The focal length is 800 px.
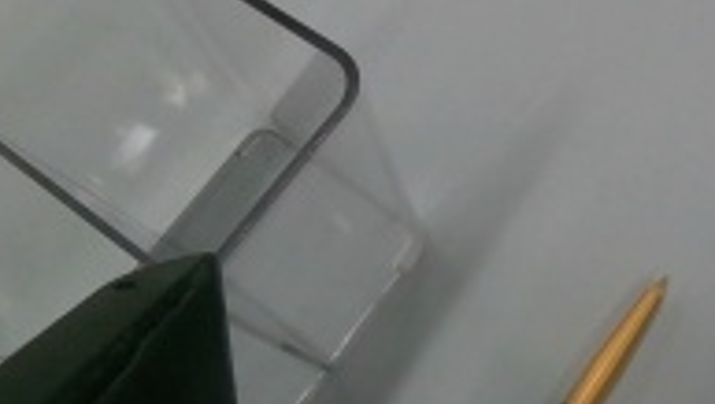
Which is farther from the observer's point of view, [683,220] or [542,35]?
[542,35]

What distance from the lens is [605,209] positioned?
200 millimetres

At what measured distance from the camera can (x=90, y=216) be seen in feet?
0.73

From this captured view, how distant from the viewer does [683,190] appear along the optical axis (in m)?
0.20

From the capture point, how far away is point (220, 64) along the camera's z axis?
234 mm

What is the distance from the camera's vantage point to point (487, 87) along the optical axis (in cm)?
21.8

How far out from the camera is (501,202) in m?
0.21

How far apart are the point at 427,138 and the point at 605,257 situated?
0.06 m

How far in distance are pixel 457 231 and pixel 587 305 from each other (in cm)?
3.8

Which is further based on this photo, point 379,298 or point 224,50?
point 224,50

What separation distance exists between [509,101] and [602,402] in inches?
3.28

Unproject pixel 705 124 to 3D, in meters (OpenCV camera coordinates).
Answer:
(0.093, -0.021, 0.203)

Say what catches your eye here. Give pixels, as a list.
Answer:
- clear plastic box (42, 179)

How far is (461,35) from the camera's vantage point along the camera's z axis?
224 mm

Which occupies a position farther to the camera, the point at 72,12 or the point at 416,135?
the point at 72,12

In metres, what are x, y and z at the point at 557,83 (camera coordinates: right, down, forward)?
(0.055, -0.032, 0.214)

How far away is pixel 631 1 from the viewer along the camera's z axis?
0.22m

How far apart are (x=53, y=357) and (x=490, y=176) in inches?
6.02
